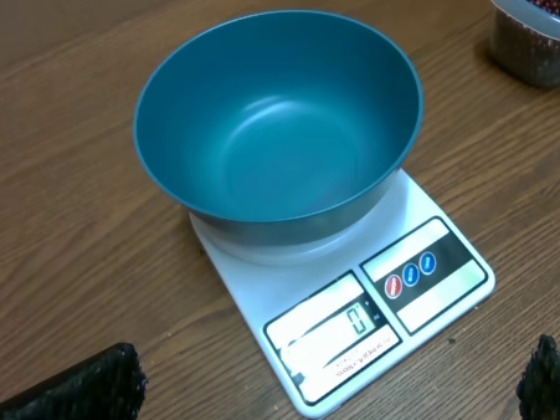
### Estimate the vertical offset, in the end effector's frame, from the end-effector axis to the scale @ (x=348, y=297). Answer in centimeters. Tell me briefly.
Shift 8.3 cm down.

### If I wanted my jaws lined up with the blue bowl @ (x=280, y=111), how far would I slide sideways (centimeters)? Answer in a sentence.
Lining my fingers up with the blue bowl @ (x=280, y=111) takes a sideways move of 4.6 cm left.

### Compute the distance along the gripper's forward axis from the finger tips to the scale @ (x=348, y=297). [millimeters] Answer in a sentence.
The fingertips would come level with the scale @ (x=348, y=297) after a forward move of 140 mm.

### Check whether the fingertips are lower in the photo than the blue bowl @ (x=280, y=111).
Yes.

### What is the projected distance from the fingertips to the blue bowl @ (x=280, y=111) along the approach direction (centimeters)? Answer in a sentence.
The gripper's remaining advance to be level with the blue bowl @ (x=280, y=111) is 24.8 cm.

